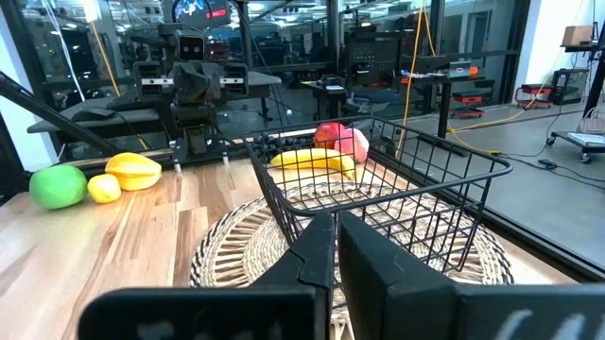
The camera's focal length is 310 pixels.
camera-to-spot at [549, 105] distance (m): 4.48
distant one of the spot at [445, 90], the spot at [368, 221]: spot at [445, 90]
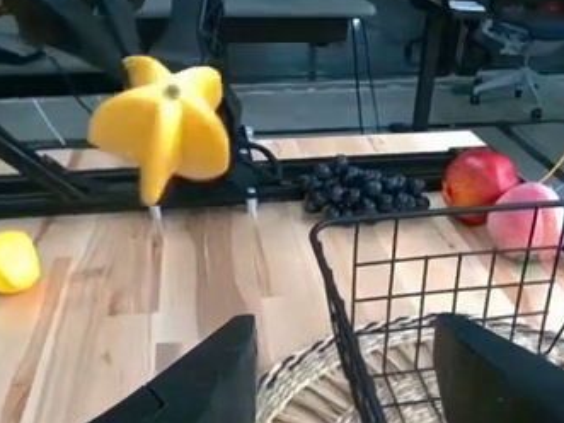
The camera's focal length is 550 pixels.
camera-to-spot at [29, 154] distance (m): 0.58
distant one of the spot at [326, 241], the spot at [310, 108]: spot at [310, 108]
